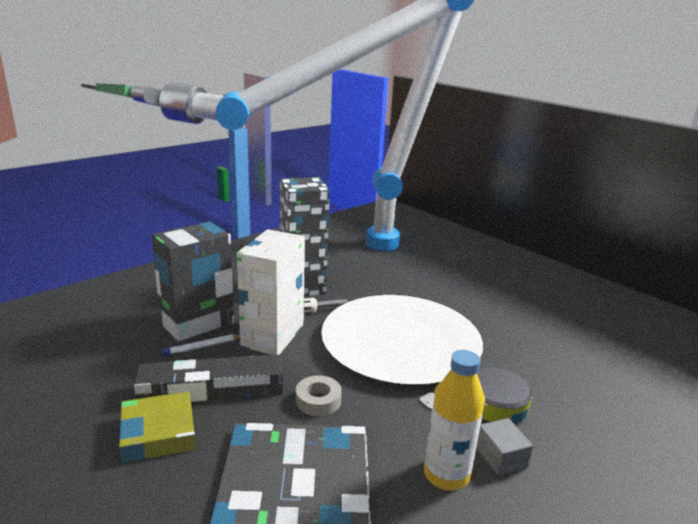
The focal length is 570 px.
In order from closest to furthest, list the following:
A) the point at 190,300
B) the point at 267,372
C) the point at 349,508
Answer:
the point at 349,508
the point at 267,372
the point at 190,300

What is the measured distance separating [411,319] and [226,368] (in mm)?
340

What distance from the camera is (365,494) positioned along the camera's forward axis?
611 millimetres

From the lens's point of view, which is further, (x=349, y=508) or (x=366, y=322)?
(x=366, y=322)

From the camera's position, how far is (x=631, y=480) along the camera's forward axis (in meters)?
0.663

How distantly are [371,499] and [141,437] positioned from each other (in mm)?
271

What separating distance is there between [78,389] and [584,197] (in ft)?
3.171

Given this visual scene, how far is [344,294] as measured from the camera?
1038 mm

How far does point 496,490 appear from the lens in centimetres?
64.0

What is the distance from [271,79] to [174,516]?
2.277ft

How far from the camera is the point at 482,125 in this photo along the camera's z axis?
1269 mm

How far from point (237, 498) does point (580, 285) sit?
0.804 meters

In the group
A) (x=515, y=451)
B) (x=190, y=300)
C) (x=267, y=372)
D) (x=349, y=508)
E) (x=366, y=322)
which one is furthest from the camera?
(x=366, y=322)

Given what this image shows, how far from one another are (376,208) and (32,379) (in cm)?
70.8

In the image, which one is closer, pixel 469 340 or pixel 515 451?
pixel 515 451

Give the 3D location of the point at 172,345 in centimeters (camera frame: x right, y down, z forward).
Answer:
(-27.0, 12.7, 86.6)

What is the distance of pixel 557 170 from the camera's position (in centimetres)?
116.7

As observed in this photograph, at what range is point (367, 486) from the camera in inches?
24.49

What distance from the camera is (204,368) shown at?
76.0 cm

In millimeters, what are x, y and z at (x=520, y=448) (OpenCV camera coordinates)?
(198, 215, 652)

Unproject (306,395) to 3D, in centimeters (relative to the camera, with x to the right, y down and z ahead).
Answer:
(-5.6, 17.5, 74.5)

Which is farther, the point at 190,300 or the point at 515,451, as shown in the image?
the point at 190,300

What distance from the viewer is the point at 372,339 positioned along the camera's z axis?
0.901 meters
